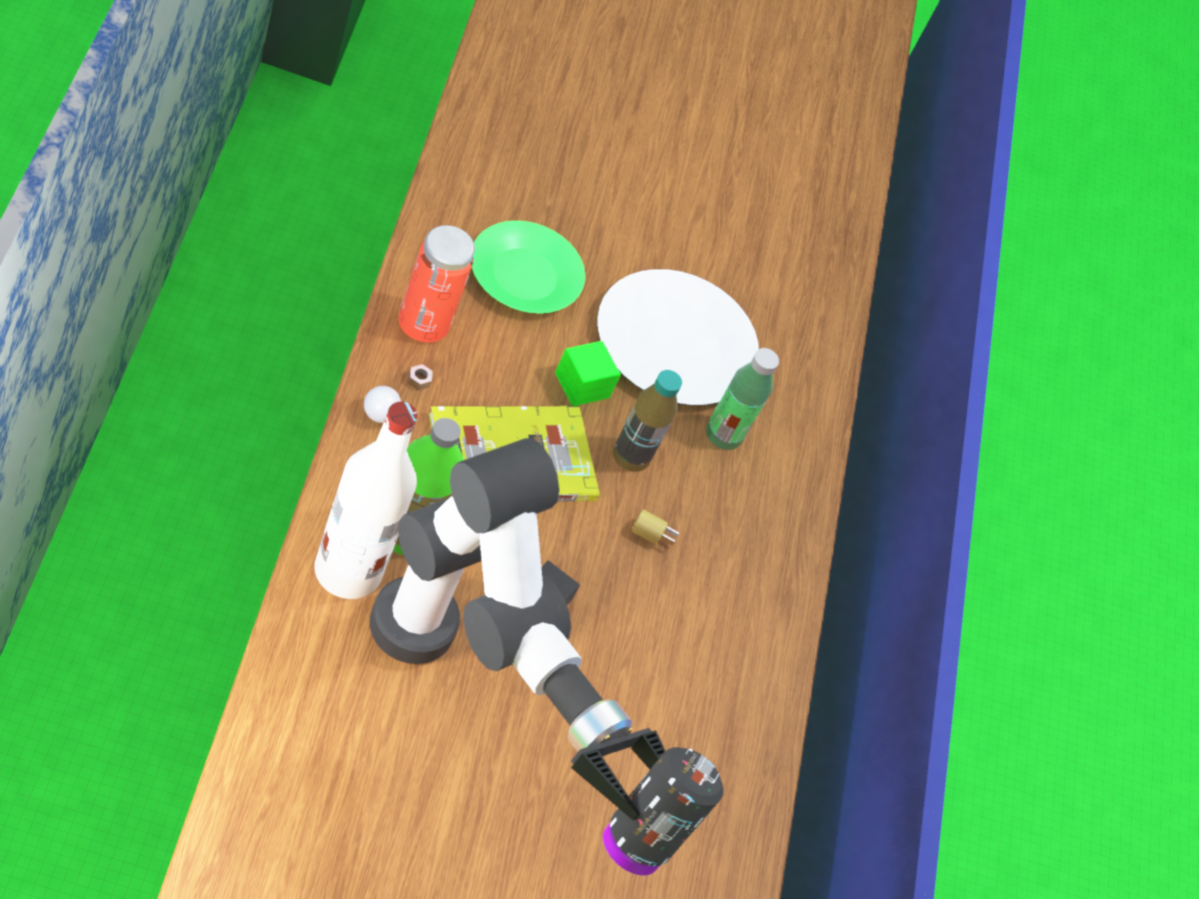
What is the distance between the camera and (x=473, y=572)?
2.38 m

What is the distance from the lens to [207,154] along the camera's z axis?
3.39 metres

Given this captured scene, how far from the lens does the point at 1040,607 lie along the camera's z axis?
3.50 m

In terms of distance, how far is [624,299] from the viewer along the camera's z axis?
104.85 inches

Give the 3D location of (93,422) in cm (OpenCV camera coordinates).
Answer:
(-74.1, -4.0, 309.7)

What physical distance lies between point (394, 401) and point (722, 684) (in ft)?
1.63

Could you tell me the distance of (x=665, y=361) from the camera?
2.64m

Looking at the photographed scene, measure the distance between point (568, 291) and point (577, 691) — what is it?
30.05 inches

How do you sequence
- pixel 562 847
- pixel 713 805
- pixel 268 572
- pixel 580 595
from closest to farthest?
pixel 713 805 < pixel 562 847 < pixel 580 595 < pixel 268 572

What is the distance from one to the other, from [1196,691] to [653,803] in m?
1.82

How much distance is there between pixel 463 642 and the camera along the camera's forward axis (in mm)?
2330

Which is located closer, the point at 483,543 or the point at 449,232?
the point at 483,543

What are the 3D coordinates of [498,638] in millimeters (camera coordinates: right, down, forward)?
(-97, 181, 2026)

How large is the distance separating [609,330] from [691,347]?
11.1cm

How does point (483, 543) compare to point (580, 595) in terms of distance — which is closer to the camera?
point (483, 543)

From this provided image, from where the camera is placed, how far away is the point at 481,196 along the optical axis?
271.3 cm

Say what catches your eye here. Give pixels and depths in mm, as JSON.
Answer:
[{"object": "bottle", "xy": [369, 509], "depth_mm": 2180}, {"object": "jar", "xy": [437, 284], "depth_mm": 2458}]

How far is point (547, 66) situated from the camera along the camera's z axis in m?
2.88
